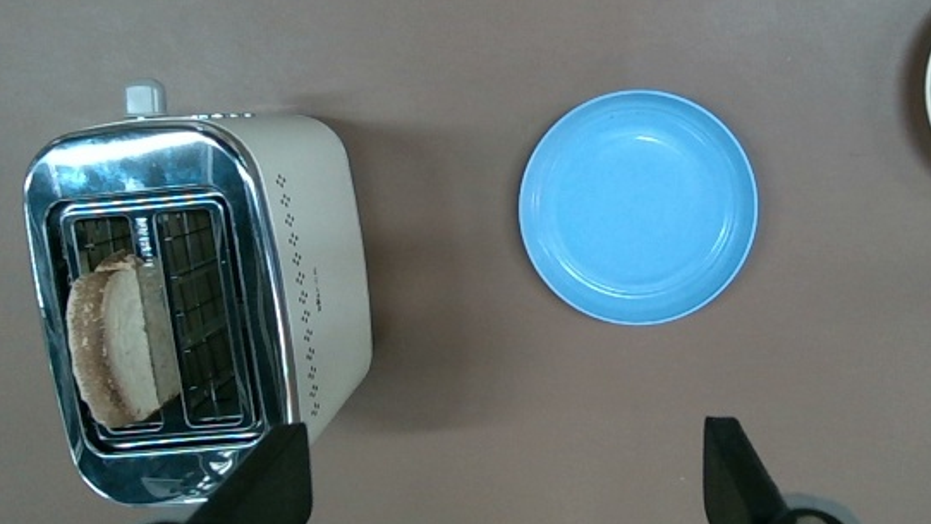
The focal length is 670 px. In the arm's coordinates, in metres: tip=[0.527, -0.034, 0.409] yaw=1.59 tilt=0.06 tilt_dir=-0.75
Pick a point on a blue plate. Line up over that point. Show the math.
Blue plate: pixel (638, 207)
Spot straight below the gripper: (562, 190)
Error right in the image ≈ 0.065 m
Error up in the image ≈ -0.015 m
Image right, in the arm's axes = (cos(yaw), sin(yaw)) = (cos(1.59), sin(1.59)) = (-0.019, 1.000)
Image up, in the arm's axes = (-sin(yaw), cos(yaw)) = (-1.000, -0.019)
Move = error right × image right + error up × image up = 0.065 × (-0.019, 1.000) + (-0.015) × (-1.000, -0.019) = (0.014, 0.065) m
Goal = tip + move = (0.527, -0.034) + (0.014, 0.065) = (0.541, 0.031) m
Distance to move = √(0.014² + 0.065²) = 0.066 m
Lined up before the move (within 0.02 m)? 0.066 ≥ 0.02, so no
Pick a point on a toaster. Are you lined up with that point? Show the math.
Toaster: pixel (310, 279)
Spot straight below the gripper: (562, 190)
Error right in the image ≈ -0.172 m
Error up in the image ≈ -0.042 m
Image right, in the arm's axes = (cos(yaw), sin(yaw)) = (cos(1.59), sin(1.59)) = (-0.019, 1.000)
Image up, in the arm's axes = (-sin(yaw), cos(yaw)) = (-1.000, -0.019)
Move = error right × image right + error up × image up = -0.172 × (-0.019, 1.000) + (-0.042) × (-1.000, -0.019) = (0.045, -0.171) m
Goal = tip + move = (0.527, -0.034) + (0.045, -0.171) = (0.572, -0.205) m
Distance to move = √(0.045² + (-0.171)²) = 0.177 m
Lined up (within 0.02 m)? 0.177 ≥ 0.02, so no
